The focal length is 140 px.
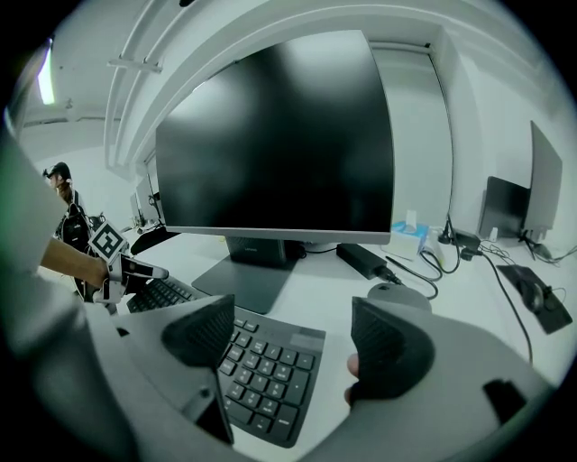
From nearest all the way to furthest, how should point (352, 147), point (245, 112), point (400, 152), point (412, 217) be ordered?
point (352, 147) < point (245, 112) < point (412, 217) < point (400, 152)

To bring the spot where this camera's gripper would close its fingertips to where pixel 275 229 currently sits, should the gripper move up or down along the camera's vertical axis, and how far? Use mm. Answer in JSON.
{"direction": "up", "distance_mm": 53}

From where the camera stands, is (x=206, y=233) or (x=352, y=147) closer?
(x=352, y=147)

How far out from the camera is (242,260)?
355 millimetres

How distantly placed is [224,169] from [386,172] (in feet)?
0.77

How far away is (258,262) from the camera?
0.34 metres

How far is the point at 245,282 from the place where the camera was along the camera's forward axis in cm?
27.0

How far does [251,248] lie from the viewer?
32.6 cm

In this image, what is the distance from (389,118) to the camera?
0.11 meters

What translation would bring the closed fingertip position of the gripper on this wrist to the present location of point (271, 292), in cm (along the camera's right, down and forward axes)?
(-2.9, 6.5, 13.3)

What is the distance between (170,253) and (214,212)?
451 mm

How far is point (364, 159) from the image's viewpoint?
0.14 m

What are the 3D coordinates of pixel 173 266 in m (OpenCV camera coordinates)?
(-0.388, 0.122, 0.361)

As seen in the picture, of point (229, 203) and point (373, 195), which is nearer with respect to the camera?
point (373, 195)

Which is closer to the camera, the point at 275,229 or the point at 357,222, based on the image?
the point at 357,222

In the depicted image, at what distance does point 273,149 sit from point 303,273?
25.3 cm

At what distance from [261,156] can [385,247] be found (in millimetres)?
380

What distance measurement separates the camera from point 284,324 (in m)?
0.16

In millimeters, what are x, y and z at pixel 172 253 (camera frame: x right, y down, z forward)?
(-500, 99, 467)

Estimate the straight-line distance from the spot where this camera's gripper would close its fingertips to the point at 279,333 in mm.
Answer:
94

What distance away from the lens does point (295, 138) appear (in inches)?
6.03

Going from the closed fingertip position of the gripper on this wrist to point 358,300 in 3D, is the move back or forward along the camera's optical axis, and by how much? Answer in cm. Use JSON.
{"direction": "back", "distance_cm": 3.0}

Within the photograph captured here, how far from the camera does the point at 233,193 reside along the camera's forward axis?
0.21 metres

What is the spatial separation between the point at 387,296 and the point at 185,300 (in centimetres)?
36.2

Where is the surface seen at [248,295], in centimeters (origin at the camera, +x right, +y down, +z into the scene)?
(-8.0, 12.3, 23.5)

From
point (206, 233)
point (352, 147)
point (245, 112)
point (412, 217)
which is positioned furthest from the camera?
point (412, 217)

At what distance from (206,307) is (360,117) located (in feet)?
0.72
